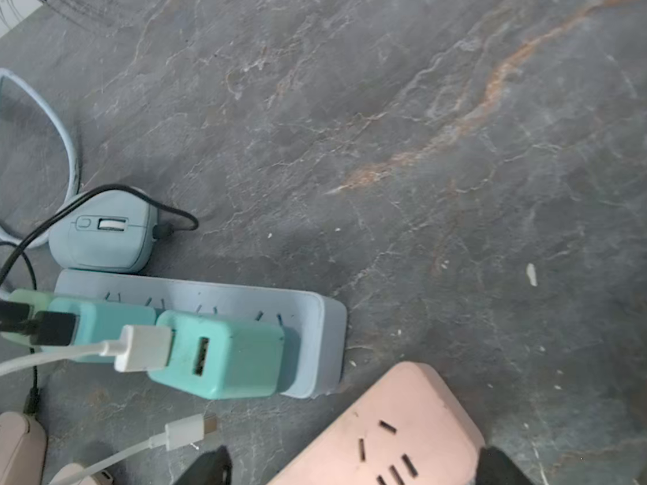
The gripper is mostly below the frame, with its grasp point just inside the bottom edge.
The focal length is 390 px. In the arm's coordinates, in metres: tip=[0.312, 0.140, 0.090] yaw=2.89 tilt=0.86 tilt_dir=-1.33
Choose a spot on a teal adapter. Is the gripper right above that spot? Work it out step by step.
Teal adapter: pixel (227, 354)
Spot straight below the gripper: (426, 435)
Error right in the picture ≈ -0.055 m
Error up in the picture ≈ 0.025 m
Picture right, in the arm's axes = (cos(yaw), sin(yaw)) = (cos(2.89), sin(2.89)) = (-0.969, 0.249)
Picture up, in the arm's axes = (-sin(yaw), cos(yaw)) = (-0.249, -0.969)
Move = error right × picture right + error up × picture up = -0.055 × (-0.969, 0.249) + 0.025 × (-0.249, -0.969) = (0.047, -0.038) m
Goal = tip + move = (0.312, 0.140) + (0.047, -0.038) = (0.359, 0.102) m
Distance to move = √(0.047² + (-0.038)²) = 0.060 m
Lined up (within 0.02 m)? 0.060 ≥ 0.02, so no
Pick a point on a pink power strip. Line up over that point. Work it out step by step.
Pink power strip: pixel (388, 462)
Spot straight below the gripper: (426, 435)
Error right in the picture ≈ -0.015 m
Error up in the picture ≈ -0.010 m
Picture right, in the arm's axes = (cos(yaw), sin(yaw)) = (cos(2.89), sin(2.89)) = (-0.969, 0.249)
Picture up, in the arm's axes = (-sin(yaw), cos(yaw)) = (-0.249, -0.969)
Move = error right × picture right + error up × picture up = -0.015 × (-0.969, 0.249) + (-0.010) × (-0.249, -0.969) = (0.017, 0.006) m
Goal = tip + move = (0.312, 0.140) + (0.017, 0.006) = (0.329, 0.146) m
Distance to move = √(0.017² + 0.006²) = 0.018 m
Already lined up (within 0.02 m)? 0.018 < 0.02, so yes
